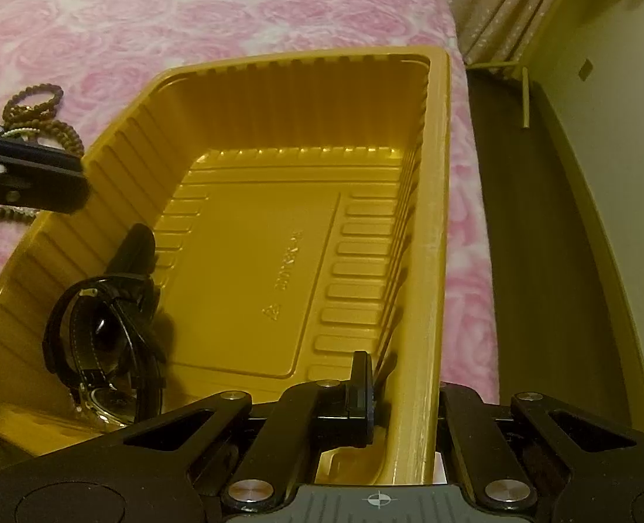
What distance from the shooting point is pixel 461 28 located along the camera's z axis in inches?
67.34

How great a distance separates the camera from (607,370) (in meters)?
1.022

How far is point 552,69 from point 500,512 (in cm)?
222.6

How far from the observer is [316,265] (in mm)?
229

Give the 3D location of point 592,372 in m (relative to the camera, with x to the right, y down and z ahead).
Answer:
(0.735, 0.314, 1.013)

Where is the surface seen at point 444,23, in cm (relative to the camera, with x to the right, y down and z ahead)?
(20.0, -41.2, 65.3)

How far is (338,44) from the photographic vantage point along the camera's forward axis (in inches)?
19.54

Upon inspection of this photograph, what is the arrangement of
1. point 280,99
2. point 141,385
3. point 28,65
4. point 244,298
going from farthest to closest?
point 28,65 > point 280,99 > point 244,298 > point 141,385

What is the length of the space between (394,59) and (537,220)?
50.33 inches

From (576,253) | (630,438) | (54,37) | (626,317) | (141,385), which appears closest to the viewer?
(630,438)

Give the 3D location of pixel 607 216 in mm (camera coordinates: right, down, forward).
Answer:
(961, -156, 1250)

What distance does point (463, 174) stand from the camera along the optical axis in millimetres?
384

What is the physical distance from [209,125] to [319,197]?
0.370 ft

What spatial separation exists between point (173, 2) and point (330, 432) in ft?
2.053

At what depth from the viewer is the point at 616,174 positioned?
1.235 m

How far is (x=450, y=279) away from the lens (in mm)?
297

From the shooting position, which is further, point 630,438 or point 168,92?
point 168,92

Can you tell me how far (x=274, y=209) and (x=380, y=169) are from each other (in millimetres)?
71

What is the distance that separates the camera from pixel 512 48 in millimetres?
1668

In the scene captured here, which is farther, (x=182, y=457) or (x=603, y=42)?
(x=603, y=42)

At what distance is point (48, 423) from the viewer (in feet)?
0.470

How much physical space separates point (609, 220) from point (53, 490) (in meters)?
1.563

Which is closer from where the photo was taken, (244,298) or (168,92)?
(244,298)
